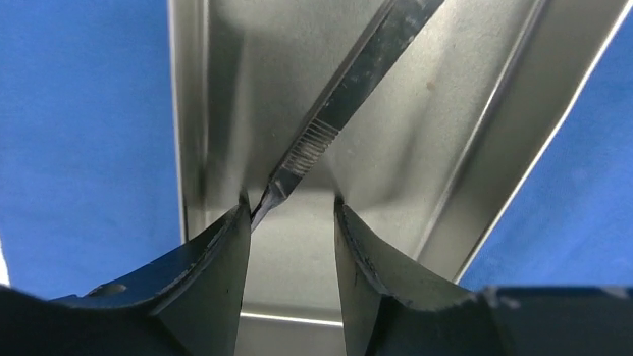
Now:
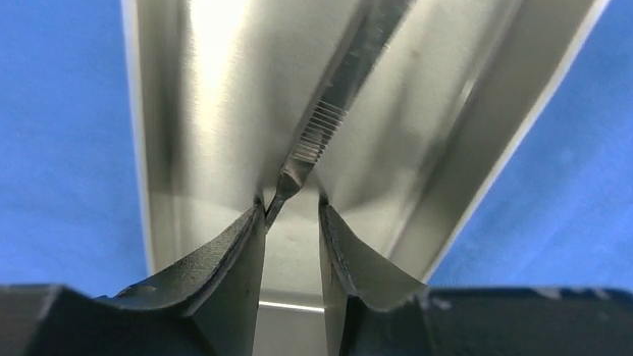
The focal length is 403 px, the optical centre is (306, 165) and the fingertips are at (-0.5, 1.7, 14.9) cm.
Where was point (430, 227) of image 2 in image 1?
[461, 229]
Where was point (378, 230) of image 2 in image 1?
[403, 231]
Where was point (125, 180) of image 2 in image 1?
[167, 186]
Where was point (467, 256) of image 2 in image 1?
[486, 271]
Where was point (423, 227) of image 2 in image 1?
[454, 229]
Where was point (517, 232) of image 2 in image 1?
[535, 247]
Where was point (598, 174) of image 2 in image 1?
[613, 191]
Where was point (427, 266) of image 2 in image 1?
[458, 272]
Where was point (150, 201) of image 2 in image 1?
[184, 209]
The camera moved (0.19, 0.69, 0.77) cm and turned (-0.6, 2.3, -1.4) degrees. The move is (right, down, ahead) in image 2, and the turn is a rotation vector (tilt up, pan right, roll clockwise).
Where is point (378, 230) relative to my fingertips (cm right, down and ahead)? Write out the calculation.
In image 1: (403, 231)
Lens distortion: small
Corrected for the turn = (403, 231) rotated by (0.6, -2.3, 1.4) degrees = (384, 228)
Shift in x = 384 - 378 = 6 px, too small to triangulate
Depth by eye ~ 15.5 cm
Right of the camera = (x - centre x) * depth / focal length = (378 - 306) * 15.5 / 403 = 2.8 cm
Down from the camera = (y - centre y) * depth / focal length = (230 - 165) * 15.5 / 403 = 2.5 cm
Offset = (right, down, depth) - fingertips = (2.8, 2.5, 15.5) - (-0.5, 1.7, 14.9) = (3.3, 0.8, 0.6) cm
Between the fingers? maybe
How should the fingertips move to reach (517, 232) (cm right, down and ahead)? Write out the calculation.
In image 1: (535, 247)
Lens distortion: small
Corrected for the turn = (535, 247) rotated by (0.6, -2.3, 1.4) degrees = (512, 246)
Shift in y = 246 - 232 = 14 px
Pixels from centre = 246 - 165 = 81 px
Depth = (focal length * move down - pixels from centre * move ahead) / shift = (403 * 0.69 - 81 * 0.77) / 14 = (278.07 - 62.37) / 14 = 215.7 / 14 = 15.4 cm
Right of the camera = (x - centre x) * depth / focal length = (517 - 306) * 15.4 / 403 = 8.1 cm
Down from the camera = (y - centre y) * depth / focal length = (232 - 165) * 15.4 / 403 = 2.6 cm
Offset = (right, down, depth) - fingertips = (8.1, 2.6, 15.4) - (-0.5, 1.7, 14.9) = (8.6, 0.9, 0.5) cm
Between the fingers? no
